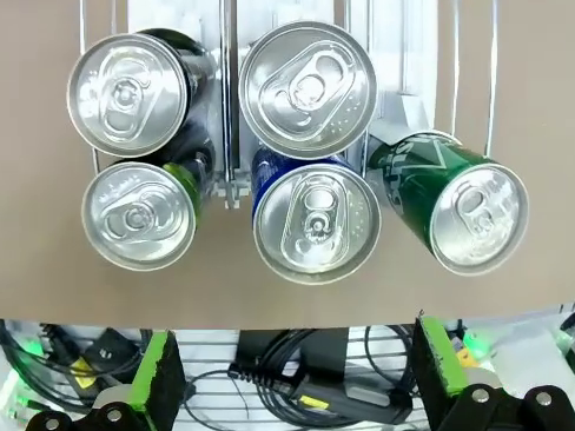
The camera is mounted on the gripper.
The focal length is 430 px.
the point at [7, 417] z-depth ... 453 mm
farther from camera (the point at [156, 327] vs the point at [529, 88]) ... the point at [156, 327]
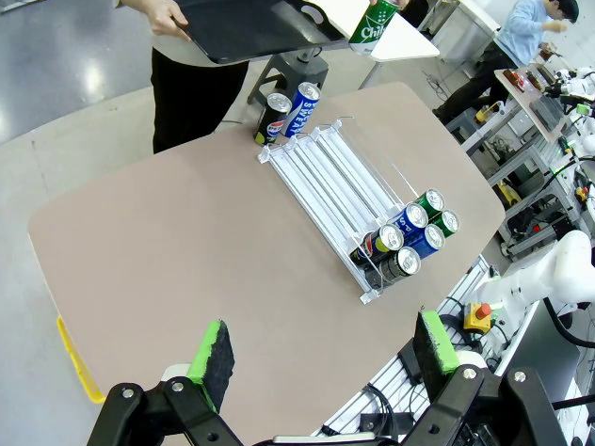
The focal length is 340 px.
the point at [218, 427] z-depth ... 81 mm
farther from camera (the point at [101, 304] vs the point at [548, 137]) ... the point at [548, 137]
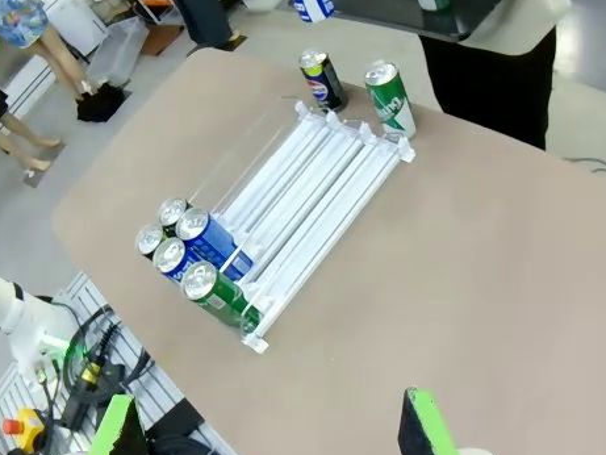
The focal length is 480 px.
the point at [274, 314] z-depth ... 667 mm
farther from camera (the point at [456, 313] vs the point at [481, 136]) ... the point at [481, 136]
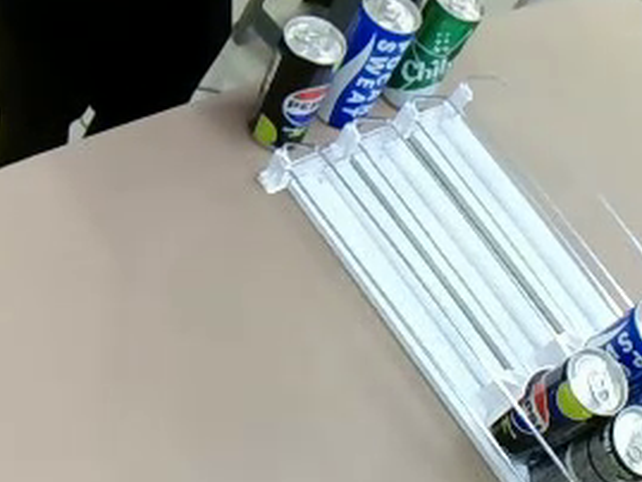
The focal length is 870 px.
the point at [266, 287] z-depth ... 677 mm
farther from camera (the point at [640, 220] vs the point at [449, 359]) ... the point at [640, 220]
